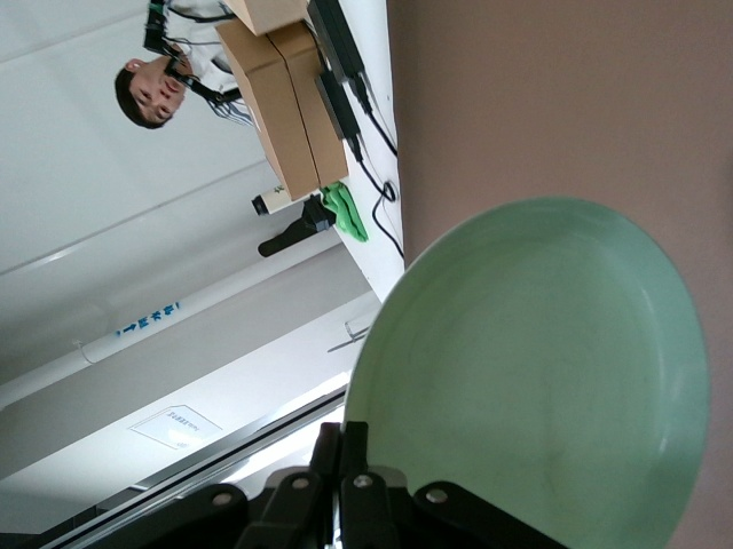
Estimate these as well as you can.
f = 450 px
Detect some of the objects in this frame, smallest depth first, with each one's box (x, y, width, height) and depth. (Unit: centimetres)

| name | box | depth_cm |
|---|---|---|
| black power adapter | [307, 0, 57, 83] | 56.2 |
| brown cardboard box | [216, 19, 132, 181] | 69.1 |
| black power adapter | [316, 70, 46, 90] | 72.1 |
| green cloth | [321, 181, 47, 61] | 99.4 |

